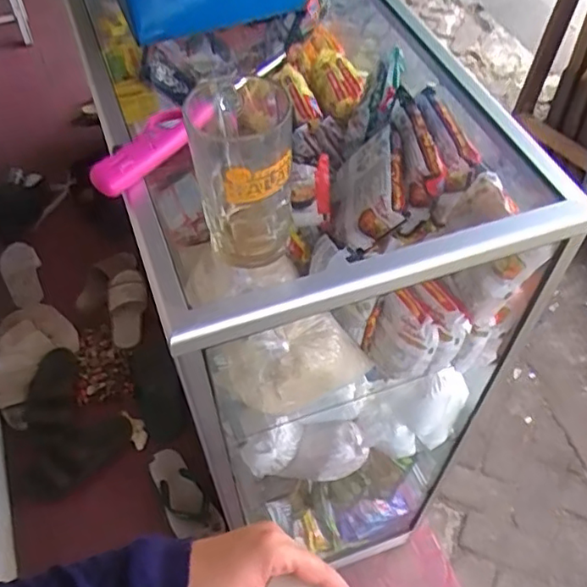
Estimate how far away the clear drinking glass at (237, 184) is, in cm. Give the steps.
Edges: (232, 78), (232, 266)
True size: about 14.0 cm
Size in pixels = 266 - 78 = 188 px
Focal length: about 590 px
Distance = focal length * true size / size in pixels = 590 * 14.0 / 188 = 43.9 cm
